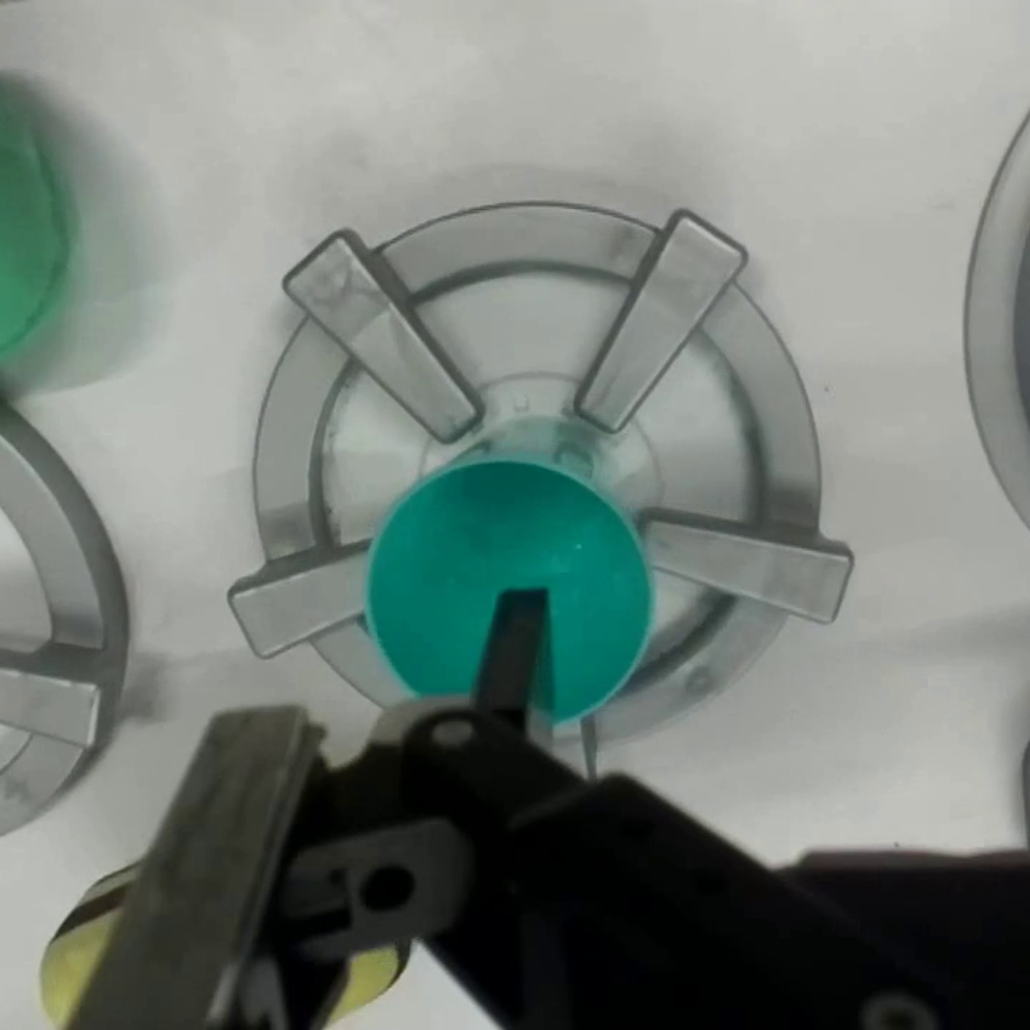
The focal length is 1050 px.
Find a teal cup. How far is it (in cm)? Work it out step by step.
Location: (509, 524)
Edges: (393, 669), (628, 518)
Apparent size = √((628 − 393)² + (669 − 518)²) = 279 px
True size ≈ 5.7 cm
Depth = focal length × true size / apparent size = 1050 × 5.7 / 279 = 21.5 cm
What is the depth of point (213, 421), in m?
0.25
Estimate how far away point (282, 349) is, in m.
0.24
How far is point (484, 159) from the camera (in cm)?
23.5
